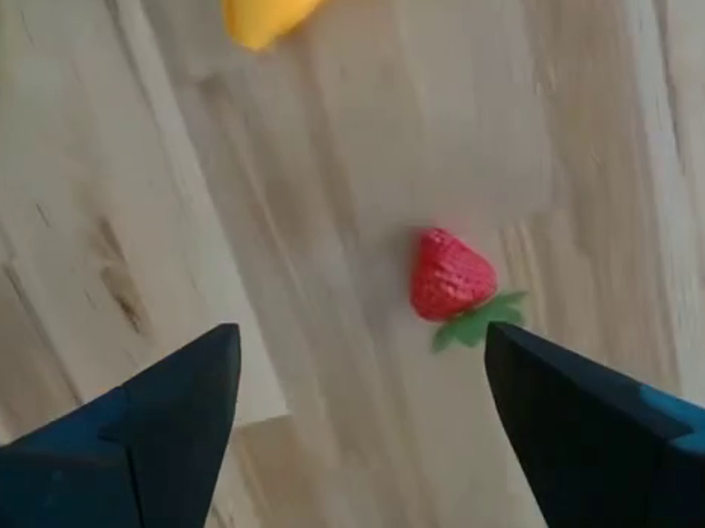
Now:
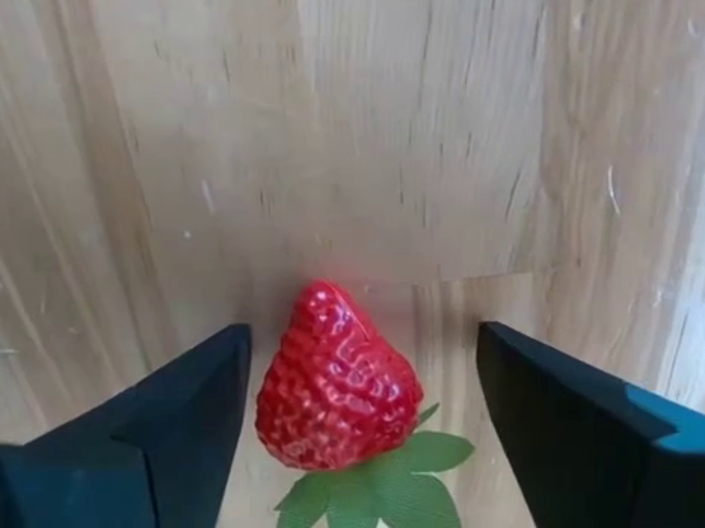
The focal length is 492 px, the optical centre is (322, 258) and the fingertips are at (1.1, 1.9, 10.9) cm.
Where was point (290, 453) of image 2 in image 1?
[429, 314]
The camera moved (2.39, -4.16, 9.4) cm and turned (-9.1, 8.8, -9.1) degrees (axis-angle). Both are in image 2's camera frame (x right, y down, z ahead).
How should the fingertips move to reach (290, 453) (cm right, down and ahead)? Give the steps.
In image 1: (429, 314)
Lens distortion: small
Corrected for the turn = (429, 314) rotated by (9.1, -8.8, 9.1) degrees = (348, 245)
Shift in y = 245 − 453 = -208 px
Pixels from centre = 245 − 258 = -13 px
Depth = (focal length × move down − pixels from centre × move ahead) ÷ shift = (492 × (-4.16) − (-13) × 9.4) ÷ (-208) = (-2046.72 − (-122.2)) ÷ (-208) = -1924.52 ÷ (-208) = 9.3 cm
Right of the camera = (x − centre x) × depth ÷ focal length = (290 − 322) × 9.3 ÷ 492 = -0.6 cm
Down from the camera = (y − centre y) × depth ÷ focal length = (453 − 258) × 9.3 ÷ 492 = 3.7 cm
Offset = (right, down, depth) − fingertips = (-0.6, 3.7, 9.3) − (1.1, 1.9, 10.9) = (-1.7, 1.8, -1.6) cm
Between the fingers? maybe
